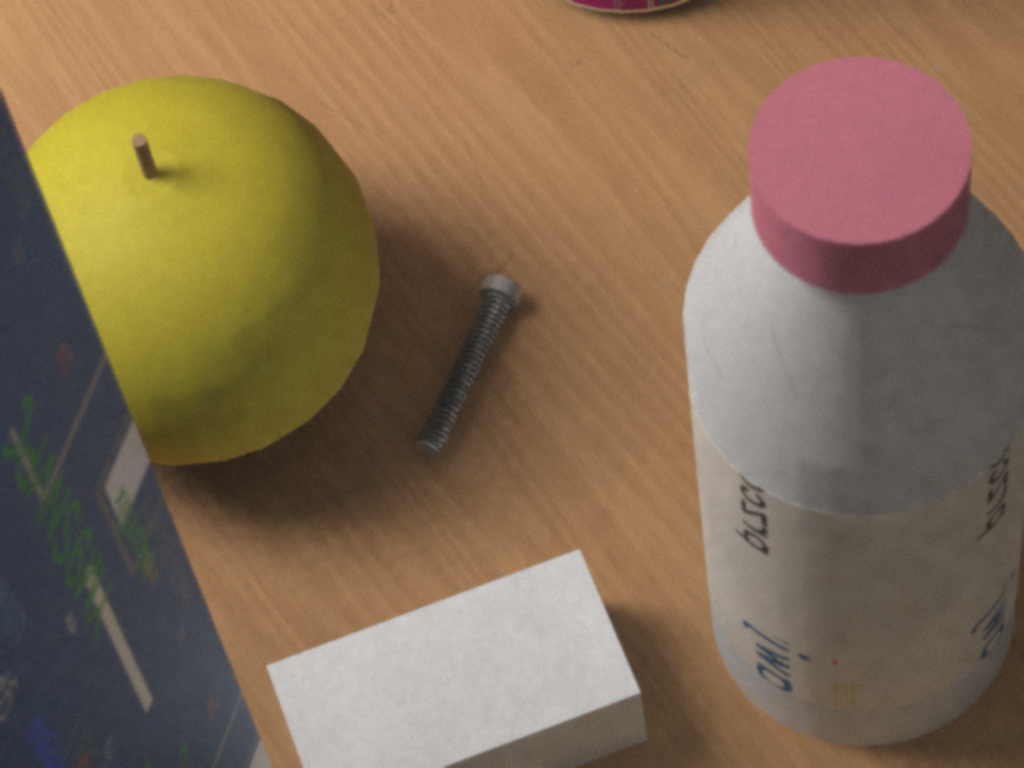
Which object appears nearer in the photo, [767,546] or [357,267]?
[767,546]

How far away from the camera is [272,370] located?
562 millimetres

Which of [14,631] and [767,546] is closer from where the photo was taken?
[14,631]

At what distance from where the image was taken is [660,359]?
0.60 m

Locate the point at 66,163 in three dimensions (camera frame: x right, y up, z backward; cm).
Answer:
(-7.4, 3.7, -56.4)

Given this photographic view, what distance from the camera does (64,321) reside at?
0.41 meters

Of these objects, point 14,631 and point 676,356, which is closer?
point 14,631

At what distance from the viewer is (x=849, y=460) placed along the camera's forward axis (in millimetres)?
477

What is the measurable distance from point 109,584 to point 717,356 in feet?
0.32

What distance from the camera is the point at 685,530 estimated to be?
1.924 ft

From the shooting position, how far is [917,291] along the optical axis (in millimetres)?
461

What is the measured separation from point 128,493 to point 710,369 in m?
0.09

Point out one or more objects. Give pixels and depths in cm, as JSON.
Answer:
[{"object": "bolt", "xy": [469, 360], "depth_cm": 60.1}, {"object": "bottle", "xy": [860, 410], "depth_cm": 47.1}]

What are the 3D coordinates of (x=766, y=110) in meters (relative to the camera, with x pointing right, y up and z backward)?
(0.034, 0.037, -0.457)

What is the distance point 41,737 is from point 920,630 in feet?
0.52

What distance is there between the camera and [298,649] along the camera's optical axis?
58.2 cm

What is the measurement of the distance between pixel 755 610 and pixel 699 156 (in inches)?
4.69

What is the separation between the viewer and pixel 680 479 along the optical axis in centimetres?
59.1
